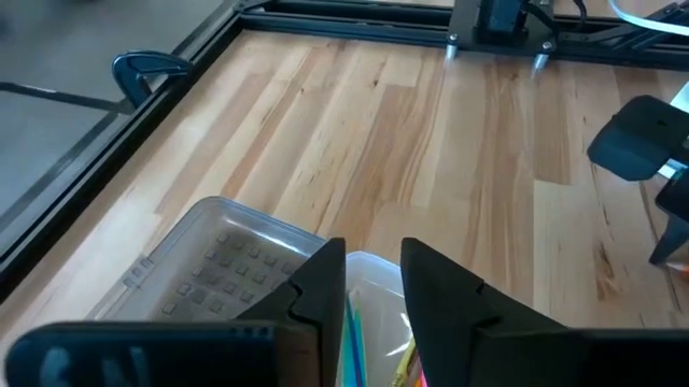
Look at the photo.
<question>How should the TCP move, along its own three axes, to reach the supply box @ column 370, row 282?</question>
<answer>right by 0.8 centimeters, down by 10.2 centimeters, forward by 13.9 centimeters</answer>
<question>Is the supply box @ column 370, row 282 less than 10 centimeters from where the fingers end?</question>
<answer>no</answer>
